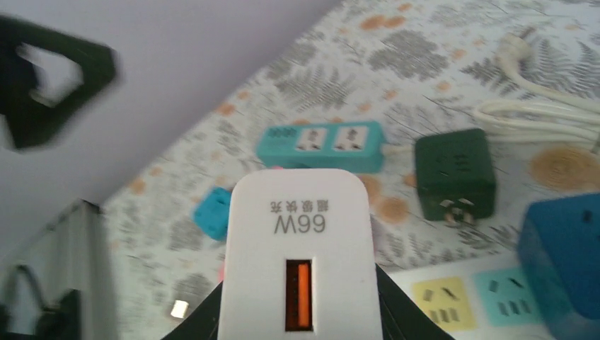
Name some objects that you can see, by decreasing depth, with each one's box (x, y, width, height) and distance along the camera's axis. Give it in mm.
- small blue block: [192, 187, 39, 53]; 380 mm
- teal power strip: [257, 121, 129, 53]; 322 mm
- white cable: [473, 33, 127, 112]; 237 mm
- dark green cube: [415, 129, 82, 92]; 230 mm
- small blue block: [517, 193, 83, 147]; 147 mm

